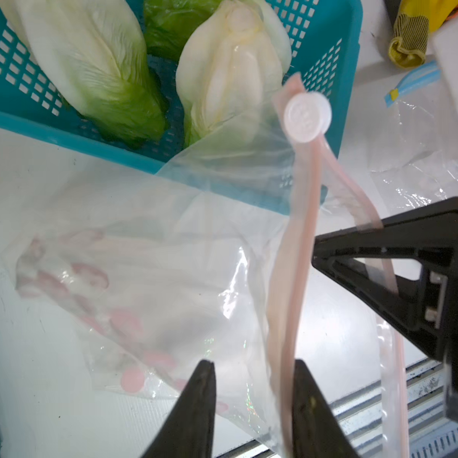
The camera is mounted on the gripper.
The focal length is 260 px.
1. To centre the cabbage @ (84, 39) in the photo, should the cabbage @ (84, 39) be slid right or left, as seen from the camera?
[1] left
[2] right
2
2. If the gripper must move away from the cabbage @ (84, 39), should it shift right or left in this view?
[1] right
[2] left
1
